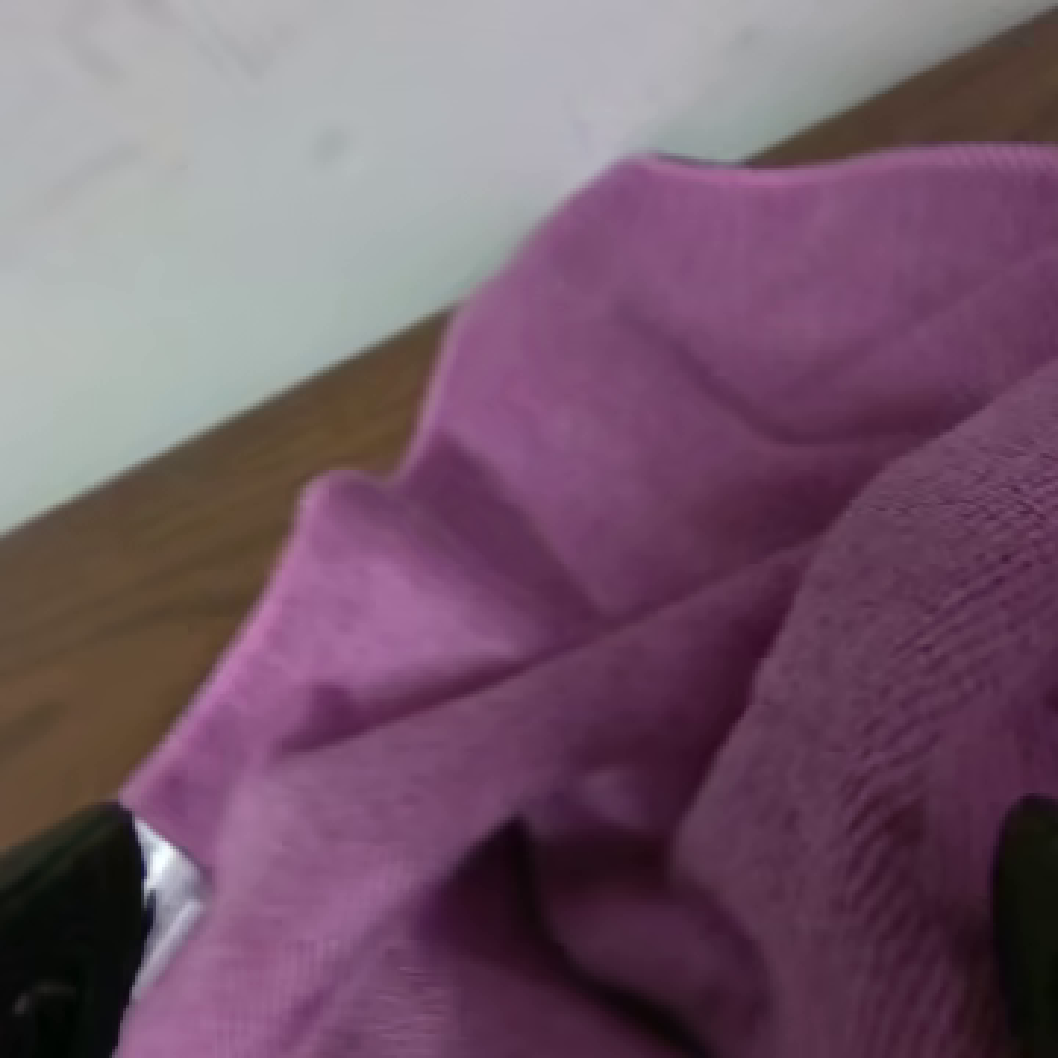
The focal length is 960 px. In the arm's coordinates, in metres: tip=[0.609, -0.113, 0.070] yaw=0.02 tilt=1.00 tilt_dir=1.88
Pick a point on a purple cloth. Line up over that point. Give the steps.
Purple cloth: pixel (542, 797)
Going straight down, the gripper lands at: (746, 944)
Error right in the image: about -0.021 m
Error up in the image: about 0.018 m
Image right, in the arm's axes = (cos(yaw), sin(yaw)) = (cos(0.02), sin(0.02)) = (1.000, 0.020)
Image up, in the arm's axes = (-sin(yaw), cos(yaw)) = (-0.020, 1.000)
Move = error right * image right + error up * image up = -0.021 * (1.000, 0.020) + 0.018 * (-0.020, 1.000) = (-0.021, 0.018) m
New position = tip + move = (0.609, -0.113) + (-0.021, 0.018) = (0.588, -0.095) m
Distance to move = sqrt((-0.021)^2 + 0.018^2) = 0.028 m
Already lined up (within 0.02 m)? 0.028 >= 0.02, so no
